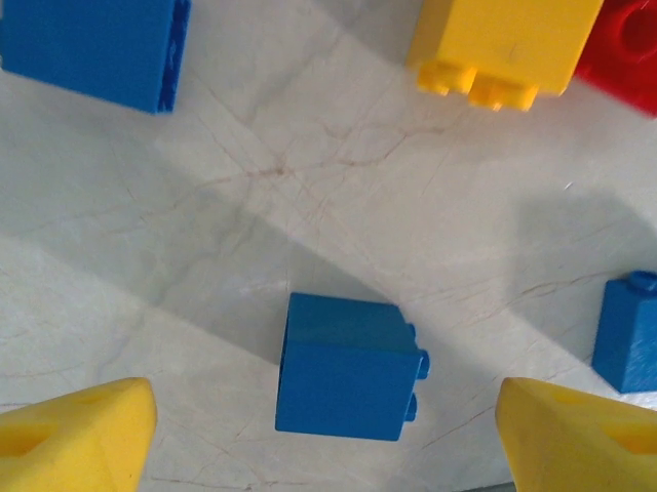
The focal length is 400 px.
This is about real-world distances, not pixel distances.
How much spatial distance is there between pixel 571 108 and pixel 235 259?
116mm

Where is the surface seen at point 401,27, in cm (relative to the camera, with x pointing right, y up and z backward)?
(2.3, 6.3, -11.4)

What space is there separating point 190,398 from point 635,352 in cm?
15.9

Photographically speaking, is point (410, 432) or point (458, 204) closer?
point (458, 204)

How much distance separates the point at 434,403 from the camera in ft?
0.519

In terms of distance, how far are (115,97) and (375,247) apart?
0.087 metres

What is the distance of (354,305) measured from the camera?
0.137 m

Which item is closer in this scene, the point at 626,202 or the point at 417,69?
the point at 417,69

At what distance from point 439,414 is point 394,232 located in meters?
0.080

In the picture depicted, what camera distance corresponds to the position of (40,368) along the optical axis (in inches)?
5.71

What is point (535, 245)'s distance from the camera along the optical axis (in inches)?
5.42

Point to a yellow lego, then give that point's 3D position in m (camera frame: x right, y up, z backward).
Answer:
(503, 46), at (0.040, 0.044, -0.088)

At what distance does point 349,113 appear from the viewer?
0.396 feet

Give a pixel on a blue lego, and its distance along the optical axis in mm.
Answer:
(349, 366), 114 mm

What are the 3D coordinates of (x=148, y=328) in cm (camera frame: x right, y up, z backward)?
(-6.2, -2.9, -14.2)

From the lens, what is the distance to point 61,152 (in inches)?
4.75

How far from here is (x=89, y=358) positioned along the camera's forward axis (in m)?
0.145

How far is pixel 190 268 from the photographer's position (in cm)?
13.5

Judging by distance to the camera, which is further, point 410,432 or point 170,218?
point 410,432
